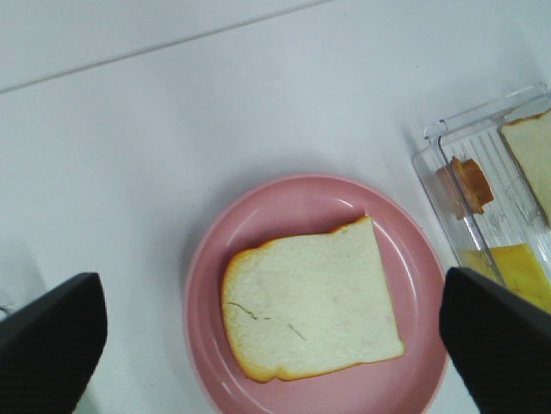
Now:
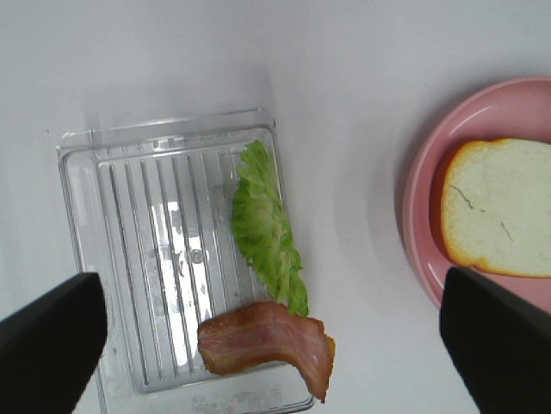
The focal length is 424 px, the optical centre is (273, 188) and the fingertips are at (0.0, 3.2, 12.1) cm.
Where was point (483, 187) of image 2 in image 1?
[261, 294]
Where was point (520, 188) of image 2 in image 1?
[298, 284]
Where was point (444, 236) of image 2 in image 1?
[236, 356]
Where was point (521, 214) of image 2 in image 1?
[306, 309]
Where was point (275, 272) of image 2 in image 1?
out of view
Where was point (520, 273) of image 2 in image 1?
[322, 371]
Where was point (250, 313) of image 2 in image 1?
out of view
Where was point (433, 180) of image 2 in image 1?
[216, 300]
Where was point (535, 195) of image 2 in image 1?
[315, 287]
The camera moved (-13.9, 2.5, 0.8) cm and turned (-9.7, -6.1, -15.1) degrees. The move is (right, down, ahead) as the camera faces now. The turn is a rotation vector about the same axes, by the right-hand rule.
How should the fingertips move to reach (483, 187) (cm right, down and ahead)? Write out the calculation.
Match in image 1: (261, 294)
Lens distortion: small
Corrected for the turn = (261, 294) rotated by (9.7, 6.1, 15.1) degrees = (288, 220)
Parallax in x = 288 - 483 = -195 px
Pixels from centre = 288 - 273 = 15 px
Depth = (focal length * move right - pixels from centre * move ahead) / parallax = (424 * (-13.9) - 15 * 0.8) / (-195) = (-5893.6 - 12) / (-195) = -5905.6 / (-195) = 30.3 cm
Right of the camera ~ 14.8 cm
Down from the camera ~ 0.0 cm
Offset = (right, down, depth) - fingertips = (14.8, 0.0, 30.3) - (0.0, 3.2, 12.1) = (14.8, -3.2, 18.2) cm
If I closed now, would that point be between the fingertips? no
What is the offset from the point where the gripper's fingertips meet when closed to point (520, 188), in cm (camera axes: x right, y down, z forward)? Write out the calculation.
Match in image 1: (298, 284)
Lens distortion: small
Corrected for the turn = (298, 284) rotated by (9.7, 6.1, 15.1) degrees = (326, 221)
Parallax in x = 326 - 520 = -194 px
Pixels from centre = 326 - 273 = 53 px
Depth = (focal length * move right - pixels from centre * move ahead) / parallax = (424 * (-13.9) - 53 * 0.8) / (-194) = (-5893.6 - 42.4) / (-194) = -5936 / (-194) = 30.6 cm
Right of the camera ~ 17.6 cm
Down from the camera ~ 0.0 cm
Offset = (right, down, depth) - fingertips = (17.6, 0.0, 30.6) - (0.0, 3.2, 12.1) = (17.6, -3.2, 18.5) cm
If I closed now, would that point be between the fingertips? no
